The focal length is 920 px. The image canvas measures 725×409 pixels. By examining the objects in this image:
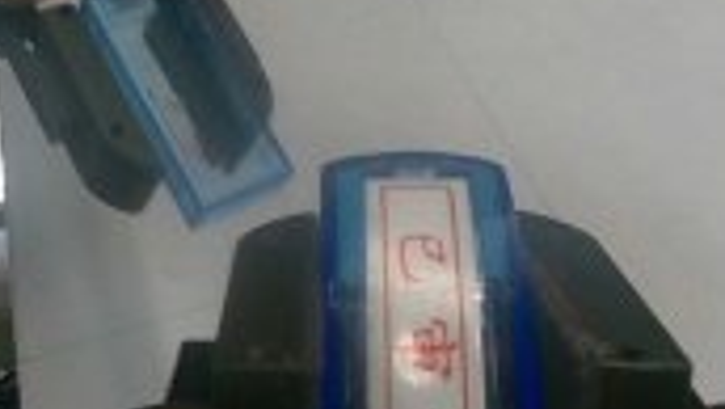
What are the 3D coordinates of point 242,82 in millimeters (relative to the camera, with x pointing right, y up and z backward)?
(-26, 26, -197)

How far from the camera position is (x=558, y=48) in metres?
0.407

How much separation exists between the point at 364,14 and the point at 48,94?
27.1 centimetres

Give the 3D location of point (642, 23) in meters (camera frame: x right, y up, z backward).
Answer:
(0.124, 0.080, -0.415)

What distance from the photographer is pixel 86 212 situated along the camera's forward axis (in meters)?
0.360

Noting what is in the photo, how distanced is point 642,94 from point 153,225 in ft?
0.673

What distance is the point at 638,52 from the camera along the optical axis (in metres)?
0.402

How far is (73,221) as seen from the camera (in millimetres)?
357

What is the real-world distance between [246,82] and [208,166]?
0.97 inches

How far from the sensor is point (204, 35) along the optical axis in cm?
19.7

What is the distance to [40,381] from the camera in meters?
0.307

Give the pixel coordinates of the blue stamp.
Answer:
(427, 398)

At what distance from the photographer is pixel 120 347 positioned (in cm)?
31.4

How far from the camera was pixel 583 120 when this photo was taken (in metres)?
0.375
